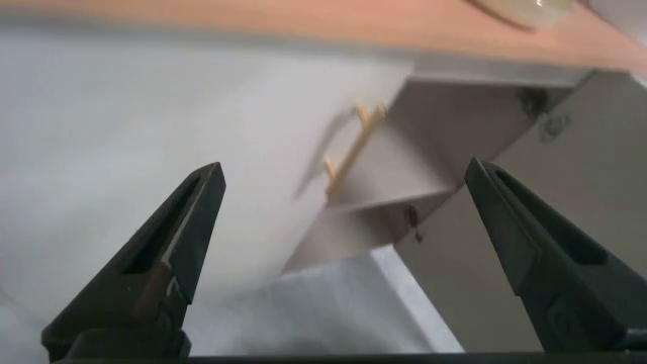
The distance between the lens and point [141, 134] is 25 cm.
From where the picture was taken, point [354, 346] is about 86 cm away.
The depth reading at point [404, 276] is 104 cm.
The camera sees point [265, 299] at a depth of 84 cm.
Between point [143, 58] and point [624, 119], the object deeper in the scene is point [624, 119].
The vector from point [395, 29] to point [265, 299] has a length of 75 cm.
